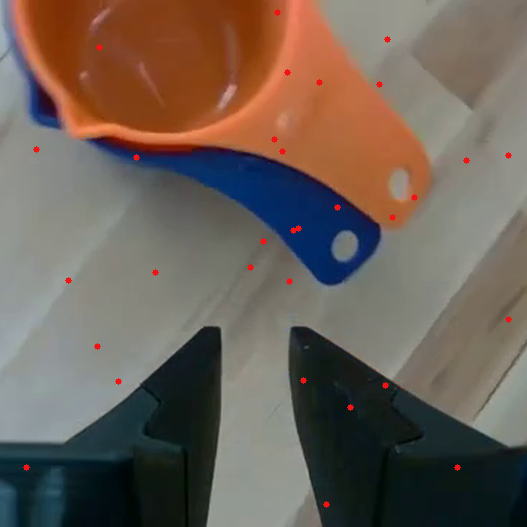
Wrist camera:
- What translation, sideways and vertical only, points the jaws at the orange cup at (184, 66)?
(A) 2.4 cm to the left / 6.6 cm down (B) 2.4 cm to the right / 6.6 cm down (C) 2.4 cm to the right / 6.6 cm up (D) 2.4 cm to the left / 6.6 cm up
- D
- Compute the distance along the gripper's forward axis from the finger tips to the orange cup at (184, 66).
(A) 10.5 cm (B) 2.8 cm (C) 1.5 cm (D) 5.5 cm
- A
